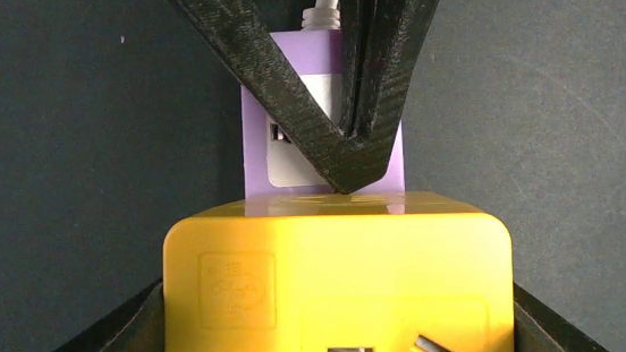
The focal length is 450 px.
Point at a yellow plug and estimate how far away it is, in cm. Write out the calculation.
Location: (312, 303)
Endpoints: (166, 303), (512, 303)
Size in the image = 512 - 166 = 346 px
Real size ≈ 5.7 cm
Depth = focal length × real size / size in the image = 450 × 5.7 / 346 = 7.4 cm
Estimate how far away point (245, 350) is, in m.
0.071
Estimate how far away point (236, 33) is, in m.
0.082
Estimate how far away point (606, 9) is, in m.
0.163
